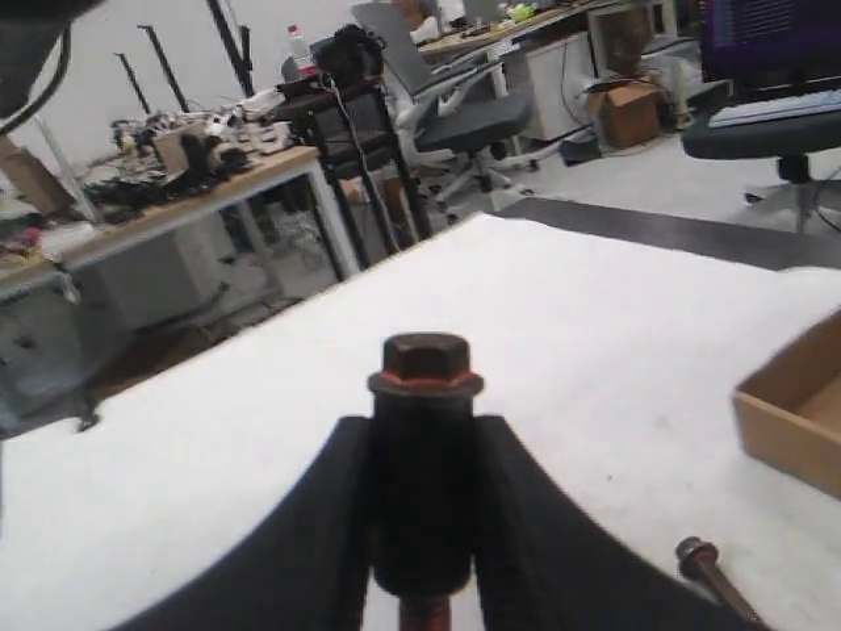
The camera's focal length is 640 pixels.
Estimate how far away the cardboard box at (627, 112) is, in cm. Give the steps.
True size: about 28.5 cm
Opposite edges: (620, 88), (636, 143)
Size in pixels = sqrt((636 - 620)^2 + (143 - 88)^2) = 57 px
Depth = focal length * true size / size in pixels = 640 * 28.5 / 57 = 320.0 cm
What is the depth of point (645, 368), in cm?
45.2
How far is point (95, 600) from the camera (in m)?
0.417
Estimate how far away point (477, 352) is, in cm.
54.2
